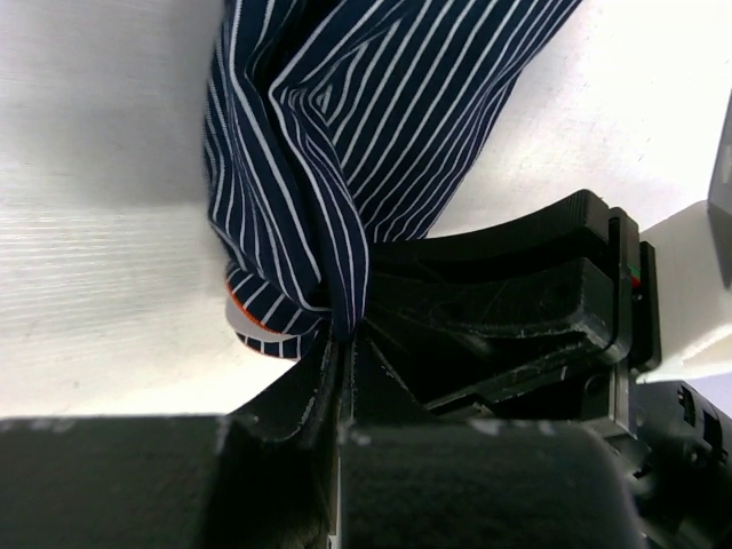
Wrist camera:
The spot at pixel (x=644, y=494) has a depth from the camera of 6.0 inches.
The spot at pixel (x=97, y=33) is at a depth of 4.3 inches.
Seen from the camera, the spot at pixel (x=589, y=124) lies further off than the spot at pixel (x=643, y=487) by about 3.6 inches.
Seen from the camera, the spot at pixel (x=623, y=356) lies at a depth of 4.5 inches.
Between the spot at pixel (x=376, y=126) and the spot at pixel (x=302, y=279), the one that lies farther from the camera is the spot at pixel (x=376, y=126).
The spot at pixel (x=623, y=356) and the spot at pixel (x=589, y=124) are 6.9 inches apart.
